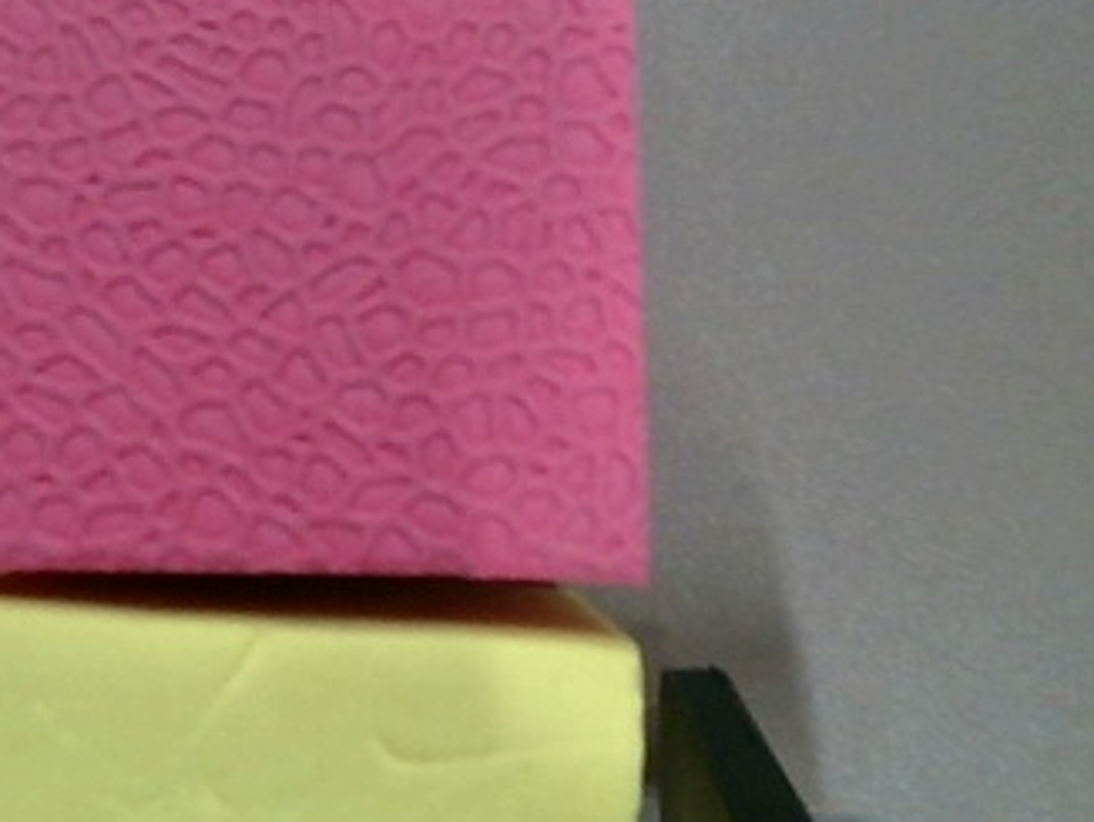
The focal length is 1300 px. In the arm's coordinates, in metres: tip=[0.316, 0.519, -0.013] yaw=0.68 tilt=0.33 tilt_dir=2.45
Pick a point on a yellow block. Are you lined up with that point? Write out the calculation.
Yellow block: at (243, 806)
Spot straight below the gripper: (281, 699)
Error right in the picture: about 0.005 m (measured parallel to the ground, though from here the point appears left of the landing spot)
Error up in the picture: about 0.002 m
Picture right, in the arm's axes = (cos(yaw), sin(yaw)) = (cos(0.68), sin(0.68)) = (0.778, 0.629)
Picture up, in the arm's axes = (-sin(yaw), cos(yaw)) = (-0.629, 0.778)
Move = error right * picture right + error up * picture up = 0.005 * (0.778, 0.629) + 0.002 * (-0.629, 0.778) = (0.003, 0.005) m
Target = tip + move = (0.316, 0.519) + (0.003, 0.005) = (0.319, 0.524) m
Length of the move = sqrt(0.003^2 + 0.005^2) = 0.006 m
Lined up (within 0.02 m)? 0.006 < 0.02, so yes
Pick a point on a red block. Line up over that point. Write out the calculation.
Red block: at (280, 223)
Spot straight below the gripper: (281, 699)
Error right in the picture: about 0.009 m
Error up in the picture: about 0.047 m
Picture right, in the arm's axes = (cos(yaw), sin(yaw)) = (cos(0.68), sin(0.68)) = (0.778, 0.629)
Picture up, in the arm's axes = (-sin(yaw), cos(yaw)) = (-0.629, 0.778)
Move = error right * picture right + error up * picture up = 0.009 * (0.778, 0.629) + 0.047 * (-0.629, 0.778) = (-0.023, 0.042) m
Target = tip + move = (0.316, 0.519) + (-0.023, 0.042) = (0.293, 0.561) m
Length of the move = sqrt((-0.023)^2 + 0.042^2) = 0.048 m
Lined up to begin with (within 0.02 m)? 0.048 >= 0.02, so no
